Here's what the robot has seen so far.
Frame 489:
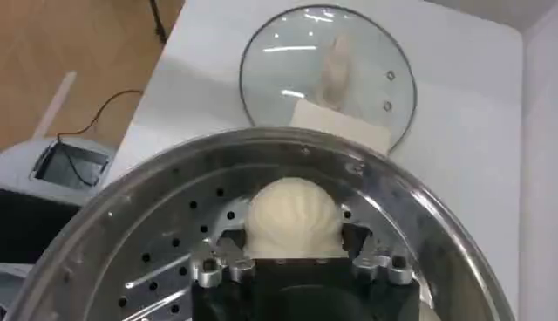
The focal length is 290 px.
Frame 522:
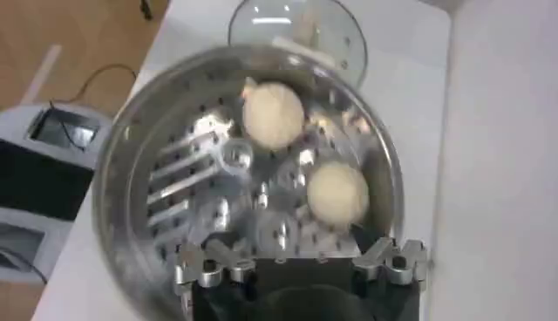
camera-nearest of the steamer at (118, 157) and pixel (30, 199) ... the steamer at (118, 157)
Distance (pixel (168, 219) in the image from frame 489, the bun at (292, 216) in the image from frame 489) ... 11 cm
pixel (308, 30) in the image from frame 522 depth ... 50 cm
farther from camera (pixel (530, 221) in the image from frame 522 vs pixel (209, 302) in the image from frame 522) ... pixel (530, 221) in the image from frame 522
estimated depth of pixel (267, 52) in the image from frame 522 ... 31 cm
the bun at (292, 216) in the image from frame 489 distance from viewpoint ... 18 cm
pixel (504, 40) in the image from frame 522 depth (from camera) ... 47 cm
